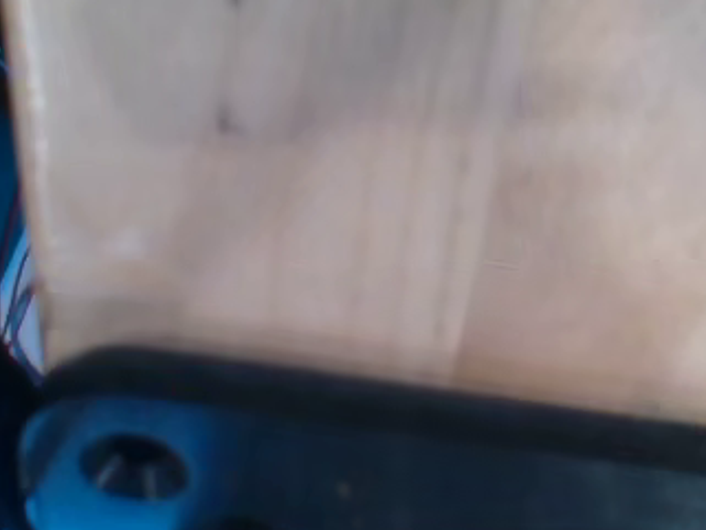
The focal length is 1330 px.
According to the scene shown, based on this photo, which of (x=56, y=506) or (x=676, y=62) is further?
(x=56, y=506)

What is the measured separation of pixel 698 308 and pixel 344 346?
0.036 m

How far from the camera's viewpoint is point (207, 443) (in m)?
0.141

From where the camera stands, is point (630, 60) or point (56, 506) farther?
point (56, 506)

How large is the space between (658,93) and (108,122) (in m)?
0.048

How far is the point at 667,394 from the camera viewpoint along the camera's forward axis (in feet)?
0.454

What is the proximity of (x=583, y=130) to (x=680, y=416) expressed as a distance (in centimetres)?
4.0

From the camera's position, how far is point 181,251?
0.427 feet

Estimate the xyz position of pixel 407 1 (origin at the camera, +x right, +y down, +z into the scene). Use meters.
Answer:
(0.004, -0.021, 0.108)

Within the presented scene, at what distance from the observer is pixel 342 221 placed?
0.125m

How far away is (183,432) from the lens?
141mm

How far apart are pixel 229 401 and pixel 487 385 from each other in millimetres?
27

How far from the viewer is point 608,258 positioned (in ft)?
0.412

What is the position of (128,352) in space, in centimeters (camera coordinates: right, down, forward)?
(-2.4, 0.9, 14.1)

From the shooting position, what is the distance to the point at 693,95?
4.39 inches

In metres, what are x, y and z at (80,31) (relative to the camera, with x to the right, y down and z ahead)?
(-0.023, -0.020, 0.113)

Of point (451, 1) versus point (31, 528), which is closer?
point (451, 1)

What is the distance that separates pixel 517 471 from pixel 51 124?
60 mm

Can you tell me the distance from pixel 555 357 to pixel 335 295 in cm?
2.3

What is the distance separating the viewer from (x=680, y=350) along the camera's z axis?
0.134 m

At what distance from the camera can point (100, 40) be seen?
11.3 cm
